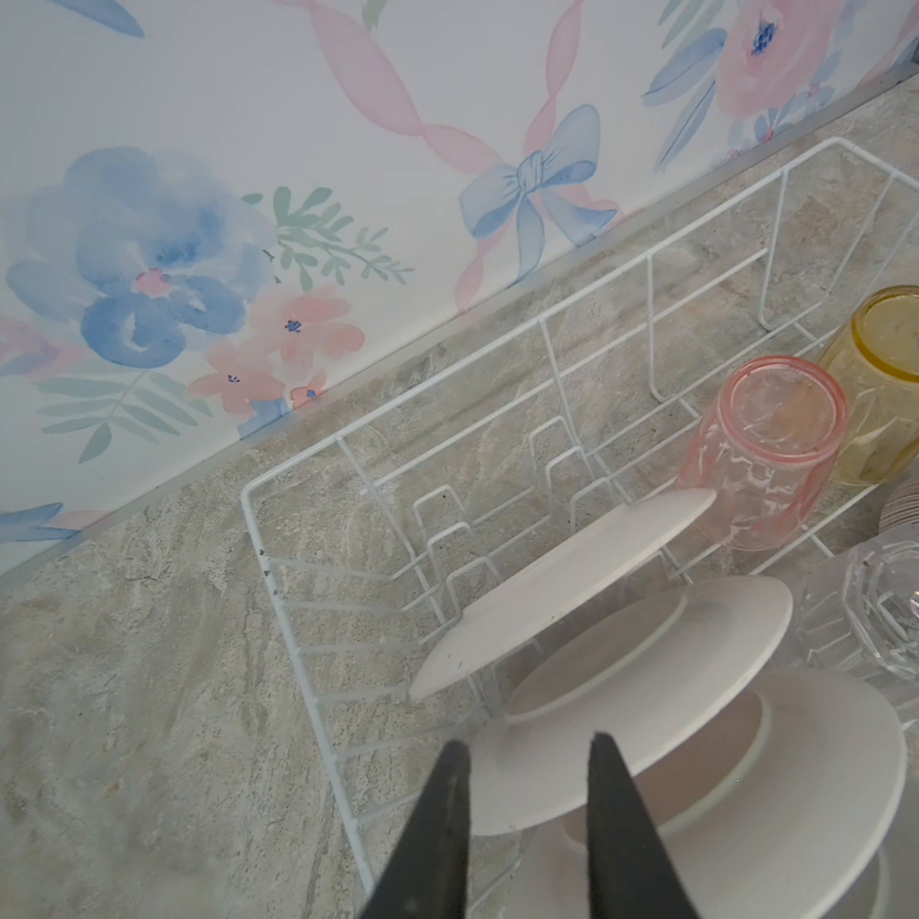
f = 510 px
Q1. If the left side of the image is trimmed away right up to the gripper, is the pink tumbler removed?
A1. No

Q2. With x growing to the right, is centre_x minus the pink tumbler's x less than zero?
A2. Yes

